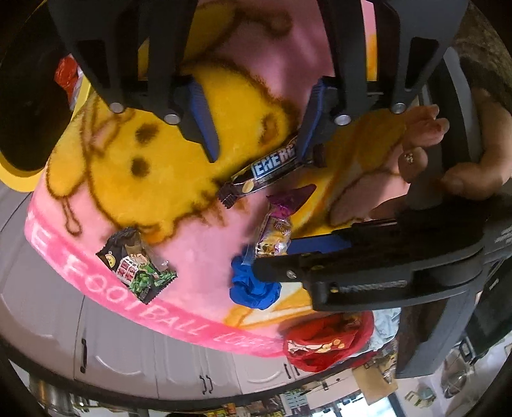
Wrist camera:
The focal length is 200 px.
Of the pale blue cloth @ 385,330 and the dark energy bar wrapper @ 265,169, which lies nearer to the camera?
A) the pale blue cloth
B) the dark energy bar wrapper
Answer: B
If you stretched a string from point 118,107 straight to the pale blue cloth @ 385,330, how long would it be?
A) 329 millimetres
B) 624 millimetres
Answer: B
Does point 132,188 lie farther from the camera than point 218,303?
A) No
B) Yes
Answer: A
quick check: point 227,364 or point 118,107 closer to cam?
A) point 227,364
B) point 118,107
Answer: B
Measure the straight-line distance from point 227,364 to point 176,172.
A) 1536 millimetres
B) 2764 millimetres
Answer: A
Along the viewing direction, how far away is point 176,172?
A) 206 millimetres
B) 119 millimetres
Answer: B
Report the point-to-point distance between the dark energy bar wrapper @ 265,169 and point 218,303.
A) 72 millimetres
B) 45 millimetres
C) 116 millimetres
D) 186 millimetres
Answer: D
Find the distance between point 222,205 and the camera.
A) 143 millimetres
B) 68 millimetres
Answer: A
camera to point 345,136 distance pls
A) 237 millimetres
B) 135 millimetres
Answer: B
